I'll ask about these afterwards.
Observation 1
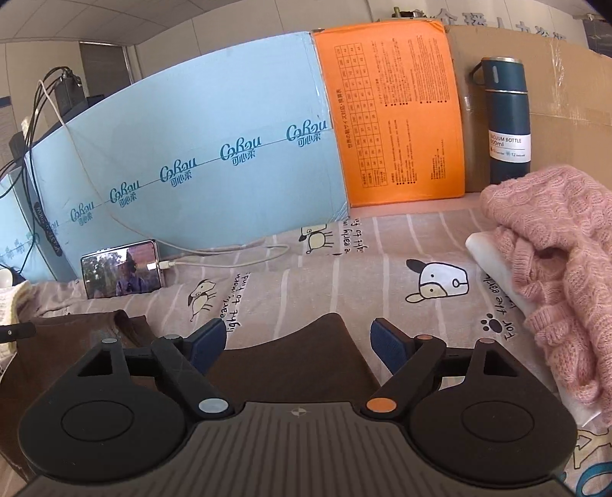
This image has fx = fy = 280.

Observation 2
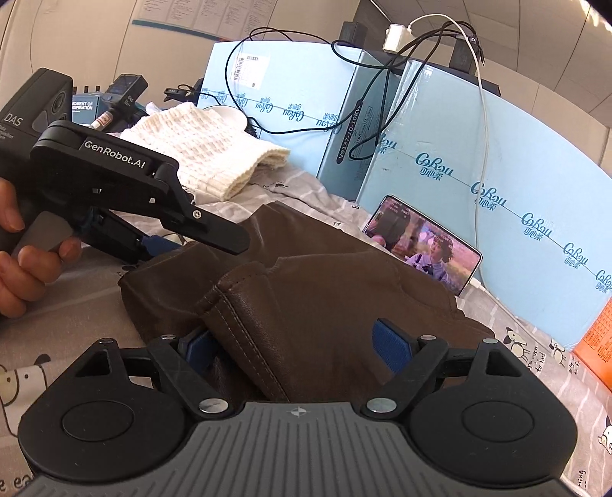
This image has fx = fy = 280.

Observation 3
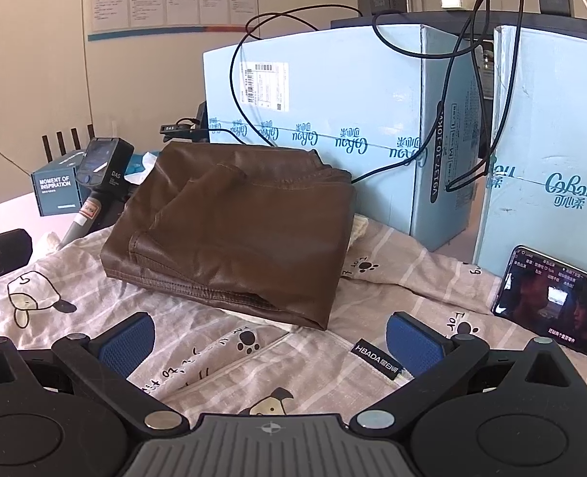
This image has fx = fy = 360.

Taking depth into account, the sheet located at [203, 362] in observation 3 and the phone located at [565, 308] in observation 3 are 0.321 m apart.
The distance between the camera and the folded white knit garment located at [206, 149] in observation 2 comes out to 0.395 m.
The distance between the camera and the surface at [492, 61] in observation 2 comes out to 2.450 m.
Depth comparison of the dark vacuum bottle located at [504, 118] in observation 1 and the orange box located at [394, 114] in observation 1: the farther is the orange box.
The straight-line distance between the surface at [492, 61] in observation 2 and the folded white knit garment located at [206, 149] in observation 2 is 4.176 m.
